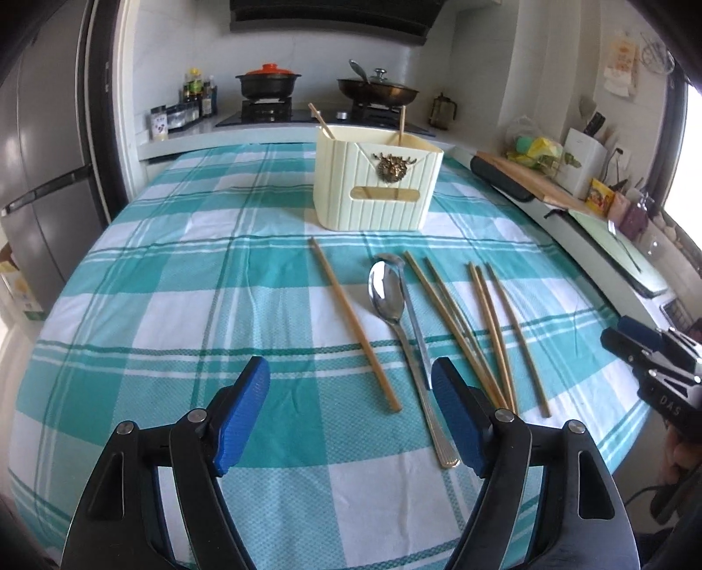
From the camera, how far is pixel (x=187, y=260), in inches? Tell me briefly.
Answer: Maybe 11.2 in.
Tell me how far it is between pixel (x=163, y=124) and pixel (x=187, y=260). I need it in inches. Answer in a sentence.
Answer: I'd say 27.0 in.
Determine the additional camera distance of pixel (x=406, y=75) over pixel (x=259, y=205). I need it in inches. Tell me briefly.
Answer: About 24.0 in further away.
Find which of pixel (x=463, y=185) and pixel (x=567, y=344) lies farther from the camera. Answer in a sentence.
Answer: Pixel (x=463, y=185) is deeper.
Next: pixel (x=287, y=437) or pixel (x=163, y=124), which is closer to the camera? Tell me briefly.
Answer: Looks like pixel (x=287, y=437).
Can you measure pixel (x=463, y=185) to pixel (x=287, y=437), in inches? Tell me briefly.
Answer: About 25.9 in, straight-line.
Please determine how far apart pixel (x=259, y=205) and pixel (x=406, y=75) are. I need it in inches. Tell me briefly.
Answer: ~46.7 in
